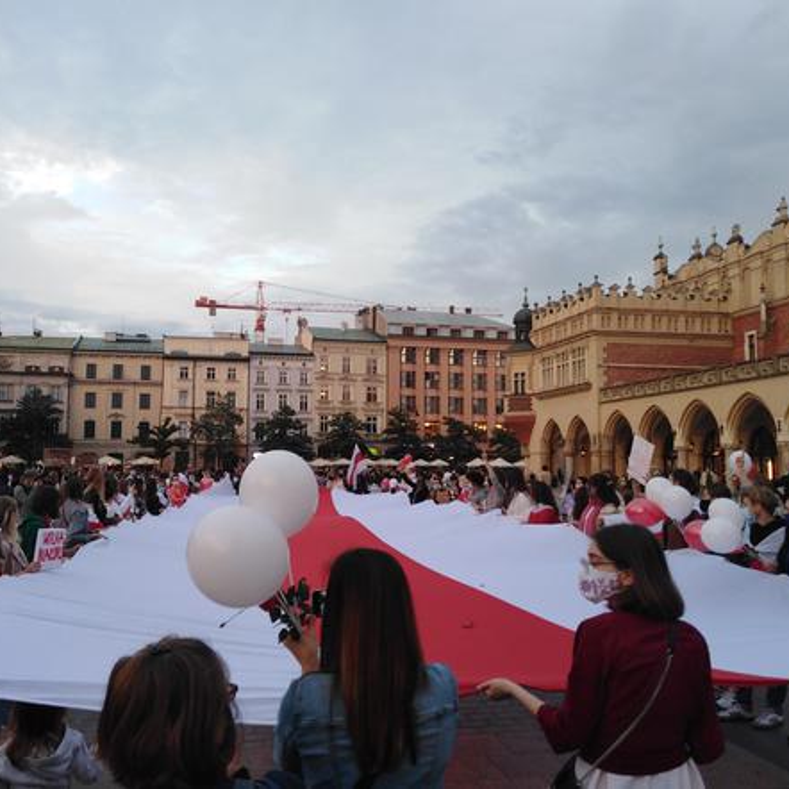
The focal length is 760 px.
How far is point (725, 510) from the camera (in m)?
7.051
